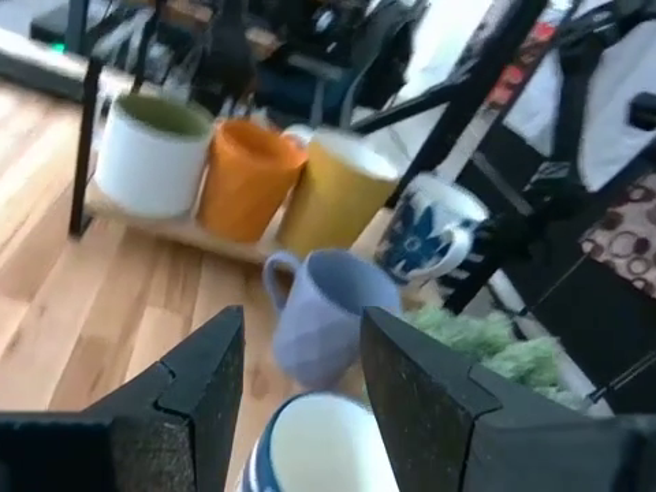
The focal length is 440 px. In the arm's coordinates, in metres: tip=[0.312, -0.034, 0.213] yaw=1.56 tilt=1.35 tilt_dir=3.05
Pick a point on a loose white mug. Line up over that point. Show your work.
Loose white mug: pixel (321, 444)
Going straight down, the gripper lands: below the picture
Gap right in the picture ≈ 0.065 m
Gap up in the picture ≈ 0.060 m
Picture right, in the arm's axes = (cos(yaw), sin(yaw)) = (cos(1.56), sin(1.56)) = (0.011, 1.000)
Picture up, in the arm's axes = (-sin(yaw), cos(yaw)) = (-1.000, 0.011)
Move = gap right × picture right + gap up × picture up = 0.065 × (0.011, 1.000) + 0.060 × (-1.000, 0.011) = (-0.059, 0.066) m
Target = tip + move = (0.312, -0.034) + (-0.059, 0.066) = (0.253, 0.032) m
Length of the move = √((-0.059)² + 0.066²) = 0.089 m
Lined up before the move (within 0.02 m)? 0.089 ≥ 0.02, so no
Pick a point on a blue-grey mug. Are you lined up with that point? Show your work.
Blue-grey mug: pixel (327, 315)
Going straight down, the gripper lands: below the picture
Gap right in the picture ≈ 0.086 m
Gap up in the picture ≈ 0.180 m
Picture right, in the arm's axes = (cos(yaw), sin(yaw)) = (cos(1.56), sin(1.56)) = (0.011, 1.000)
Picture up, in the arm's axes = (-sin(yaw), cos(yaw)) = (-1.000, 0.011)
Move = gap right × picture right + gap up × picture up = 0.086 × (0.011, 1.000) + 0.180 × (-1.000, 0.011) = (-0.179, 0.088) m
Target = tip + move = (0.312, -0.034) + (-0.179, 0.088) = (0.133, 0.054) m
Length of the move = √((-0.179)² + 0.088²) = 0.199 m
Lined up (within 0.02 m)? 0.199 ≥ 0.02, so no
